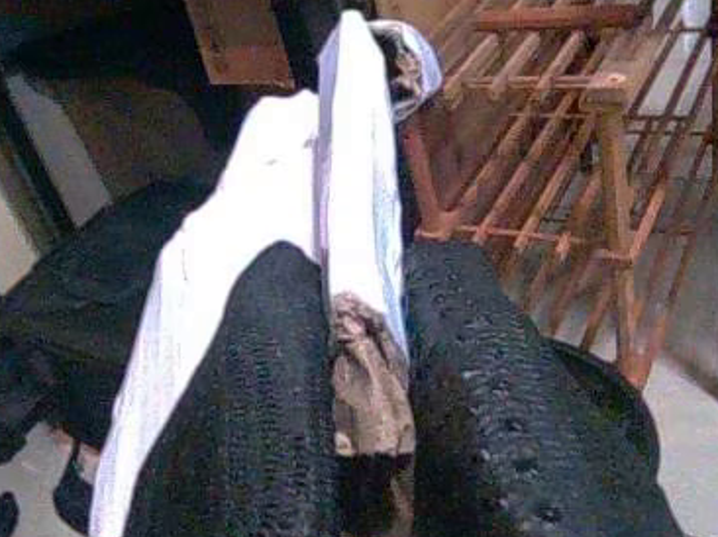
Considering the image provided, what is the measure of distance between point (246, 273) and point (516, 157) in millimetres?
954

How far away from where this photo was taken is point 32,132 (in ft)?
4.269

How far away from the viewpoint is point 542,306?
3.662 ft

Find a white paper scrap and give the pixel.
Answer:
(320, 171)

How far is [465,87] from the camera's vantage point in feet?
2.614

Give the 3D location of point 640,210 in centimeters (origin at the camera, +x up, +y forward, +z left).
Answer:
(6.7, 92.4, -31.5)

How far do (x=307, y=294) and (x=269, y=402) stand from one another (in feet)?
0.054

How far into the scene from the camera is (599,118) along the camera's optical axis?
752mm

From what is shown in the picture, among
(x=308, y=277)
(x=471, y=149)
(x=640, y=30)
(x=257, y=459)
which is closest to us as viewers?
(x=257, y=459)

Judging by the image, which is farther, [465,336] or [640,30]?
[640,30]

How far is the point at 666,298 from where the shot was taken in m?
1.100

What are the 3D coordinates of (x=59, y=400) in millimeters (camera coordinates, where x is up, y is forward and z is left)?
(-180, 1083, 409)

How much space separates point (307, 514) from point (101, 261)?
1.117 meters

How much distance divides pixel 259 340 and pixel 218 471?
0.013 metres

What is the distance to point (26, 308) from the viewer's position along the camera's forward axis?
1.076 metres

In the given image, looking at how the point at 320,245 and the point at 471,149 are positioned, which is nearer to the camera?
the point at 320,245

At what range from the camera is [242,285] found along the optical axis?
3.29 inches

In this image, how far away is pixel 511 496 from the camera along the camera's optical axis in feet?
0.204
